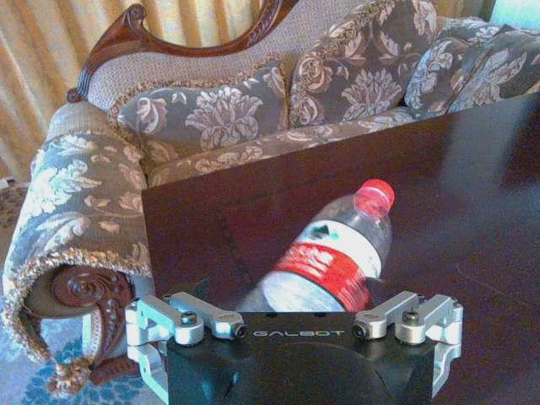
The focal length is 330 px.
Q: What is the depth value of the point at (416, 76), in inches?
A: Around 56.6in
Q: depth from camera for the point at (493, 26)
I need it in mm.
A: Around 1308mm
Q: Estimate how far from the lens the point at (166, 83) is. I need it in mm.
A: Around 1224mm
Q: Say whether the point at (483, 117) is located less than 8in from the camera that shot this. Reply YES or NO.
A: NO
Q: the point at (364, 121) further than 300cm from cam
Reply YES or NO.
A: NO
